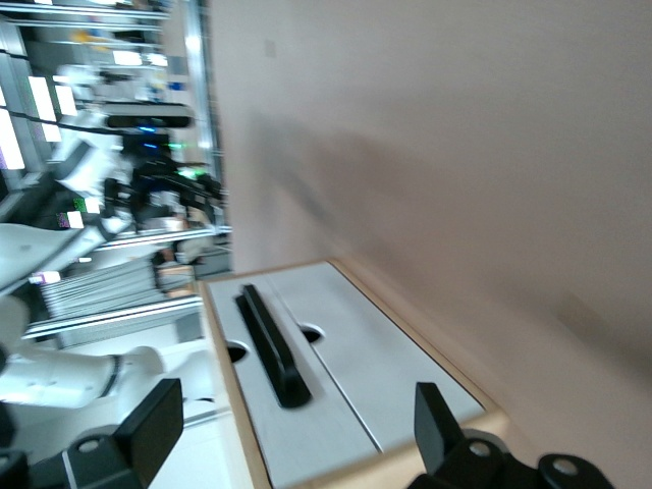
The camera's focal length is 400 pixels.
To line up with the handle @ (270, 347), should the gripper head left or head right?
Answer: Left
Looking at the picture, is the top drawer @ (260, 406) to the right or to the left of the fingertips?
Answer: Left
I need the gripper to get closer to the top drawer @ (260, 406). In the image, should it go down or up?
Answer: Down
